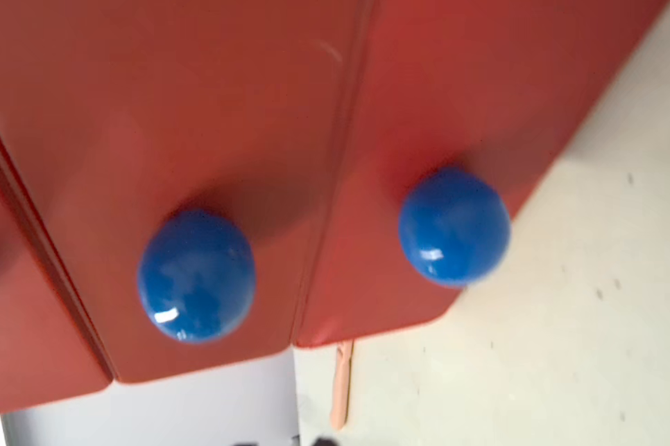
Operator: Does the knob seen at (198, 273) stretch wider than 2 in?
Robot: No
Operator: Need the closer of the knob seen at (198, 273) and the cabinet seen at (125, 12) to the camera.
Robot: That would be the cabinet.
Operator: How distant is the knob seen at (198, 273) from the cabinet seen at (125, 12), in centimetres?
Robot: Around 5.6 cm.
